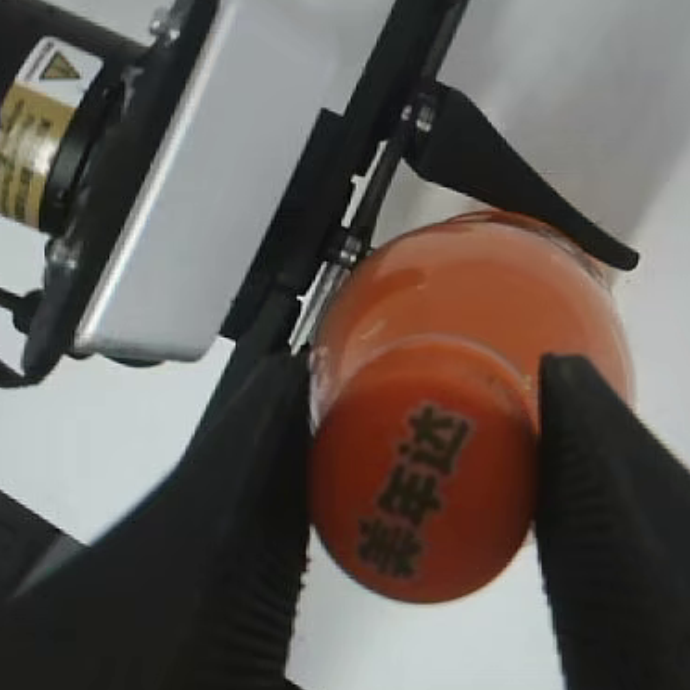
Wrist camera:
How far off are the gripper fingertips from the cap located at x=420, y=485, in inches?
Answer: 0.5 in
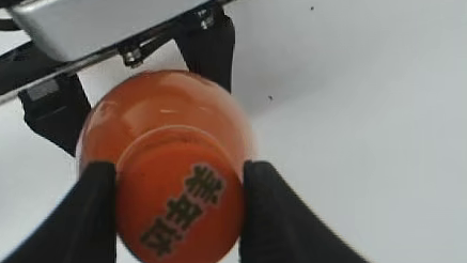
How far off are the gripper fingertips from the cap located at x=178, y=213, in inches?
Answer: 0.4 in
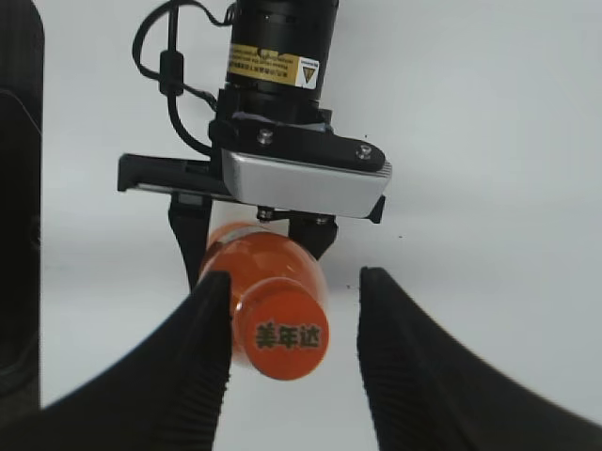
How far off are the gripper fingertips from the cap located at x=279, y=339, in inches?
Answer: 1.7 in
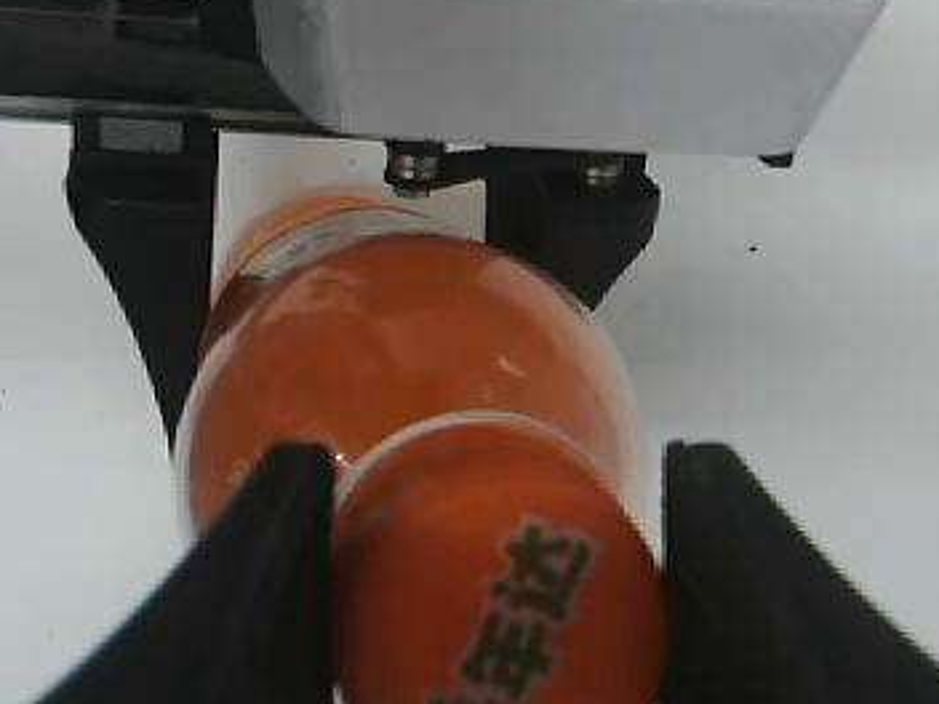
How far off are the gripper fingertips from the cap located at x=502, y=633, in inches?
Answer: 0.4 in
